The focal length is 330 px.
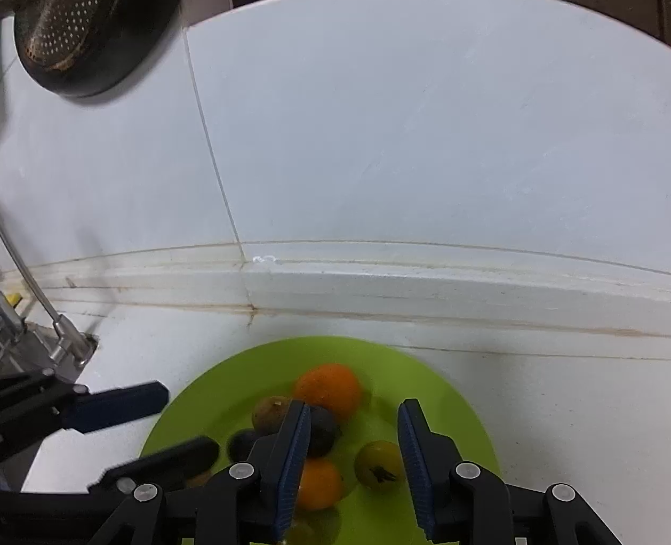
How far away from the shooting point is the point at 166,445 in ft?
0.563

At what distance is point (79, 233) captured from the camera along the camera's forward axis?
1.013 ft

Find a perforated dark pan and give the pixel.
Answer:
(82, 18)

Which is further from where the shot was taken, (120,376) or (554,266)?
(120,376)

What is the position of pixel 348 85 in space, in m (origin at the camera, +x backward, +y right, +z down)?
(-0.176, 0.006, -0.114)

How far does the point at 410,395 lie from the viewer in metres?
0.184

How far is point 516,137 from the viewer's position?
168mm

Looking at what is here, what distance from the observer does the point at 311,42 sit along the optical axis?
0.531 ft

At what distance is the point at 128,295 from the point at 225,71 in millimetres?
274

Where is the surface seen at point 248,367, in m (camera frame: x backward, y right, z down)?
(-0.216, -0.061, 0.064)

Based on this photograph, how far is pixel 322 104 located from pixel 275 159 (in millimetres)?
51

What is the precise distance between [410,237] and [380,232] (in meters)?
0.022

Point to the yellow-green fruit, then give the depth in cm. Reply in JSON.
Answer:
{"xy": [377, 464], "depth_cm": 14.1}

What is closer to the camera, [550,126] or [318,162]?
[550,126]

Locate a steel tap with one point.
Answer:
(5,310)

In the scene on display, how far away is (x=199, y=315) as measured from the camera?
0.300 meters

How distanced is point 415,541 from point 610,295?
0.746ft

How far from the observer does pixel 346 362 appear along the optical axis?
0.689 feet

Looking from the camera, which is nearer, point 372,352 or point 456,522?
point 456,522

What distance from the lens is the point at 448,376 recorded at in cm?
20.9
